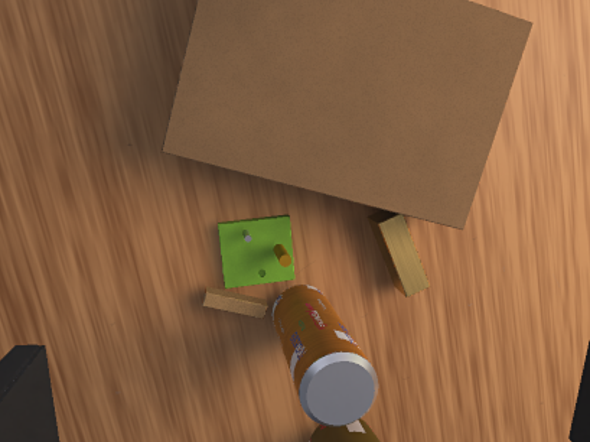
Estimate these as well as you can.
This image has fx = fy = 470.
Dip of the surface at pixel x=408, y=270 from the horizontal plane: 0 degrees
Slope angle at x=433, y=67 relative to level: 0 degrees
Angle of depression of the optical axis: 74 degrees
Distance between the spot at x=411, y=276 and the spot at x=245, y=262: 5.7 inches
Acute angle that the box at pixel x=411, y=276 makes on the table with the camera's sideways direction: 67 degrees
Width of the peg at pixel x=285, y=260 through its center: 0.4 inches
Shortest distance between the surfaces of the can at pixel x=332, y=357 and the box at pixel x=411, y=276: 2.5 inches
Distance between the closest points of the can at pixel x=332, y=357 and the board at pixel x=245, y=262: 0.3 inches
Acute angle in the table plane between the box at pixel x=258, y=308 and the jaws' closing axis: 16 degrees
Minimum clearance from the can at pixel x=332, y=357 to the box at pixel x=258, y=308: 0.3 inches
